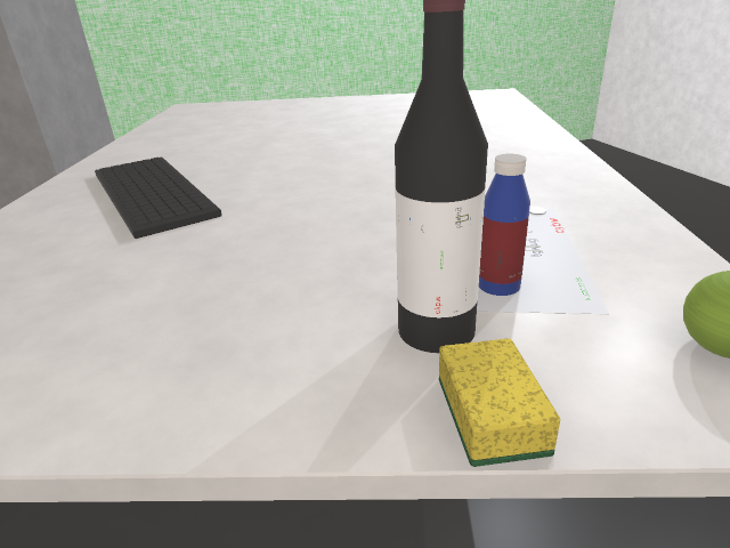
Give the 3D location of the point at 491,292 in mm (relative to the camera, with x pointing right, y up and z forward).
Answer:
(138, -21, 566)

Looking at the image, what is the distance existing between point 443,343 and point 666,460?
19.3cm

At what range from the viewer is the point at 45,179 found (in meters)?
1.346

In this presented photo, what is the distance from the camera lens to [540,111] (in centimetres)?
129.8

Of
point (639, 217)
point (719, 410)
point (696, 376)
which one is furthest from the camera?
point (639, 217)

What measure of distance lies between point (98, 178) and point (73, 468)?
2.378 feet

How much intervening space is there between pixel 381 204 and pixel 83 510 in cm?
120.4

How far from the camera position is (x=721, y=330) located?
0.428 m

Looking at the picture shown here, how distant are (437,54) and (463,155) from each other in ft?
0.248

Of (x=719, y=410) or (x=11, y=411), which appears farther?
(x=11, y=411)

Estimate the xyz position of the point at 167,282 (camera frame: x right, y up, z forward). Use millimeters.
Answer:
(-240, -10, 627)

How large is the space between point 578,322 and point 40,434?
1.614ft

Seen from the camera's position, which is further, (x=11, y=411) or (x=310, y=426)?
(x=11, y=411)

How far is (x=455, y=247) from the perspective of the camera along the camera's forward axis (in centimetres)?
43.0

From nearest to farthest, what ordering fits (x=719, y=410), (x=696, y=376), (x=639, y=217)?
(x=719, y=410), (x=696, y=376), (x=639, y=217)

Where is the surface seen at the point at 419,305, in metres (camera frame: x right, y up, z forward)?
(0.049, -0.028, 0.464)

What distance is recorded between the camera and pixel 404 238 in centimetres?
44.4

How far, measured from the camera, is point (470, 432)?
36.0cm

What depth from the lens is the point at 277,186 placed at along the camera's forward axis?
0.906 m

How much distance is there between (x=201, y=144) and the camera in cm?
118.0

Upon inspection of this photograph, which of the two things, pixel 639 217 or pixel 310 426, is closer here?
pixel 310 426

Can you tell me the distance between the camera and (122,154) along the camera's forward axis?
1137mm

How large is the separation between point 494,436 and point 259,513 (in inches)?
45.78
